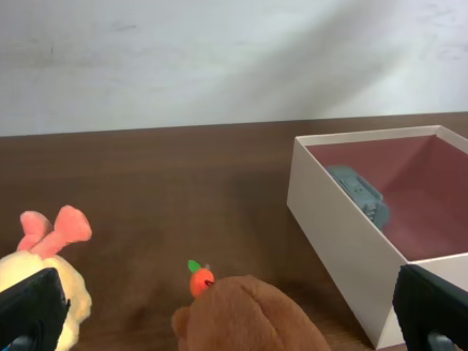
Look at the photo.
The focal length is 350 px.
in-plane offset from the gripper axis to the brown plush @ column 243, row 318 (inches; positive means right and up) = 0.2, -3.4
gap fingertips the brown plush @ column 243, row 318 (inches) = 4.2
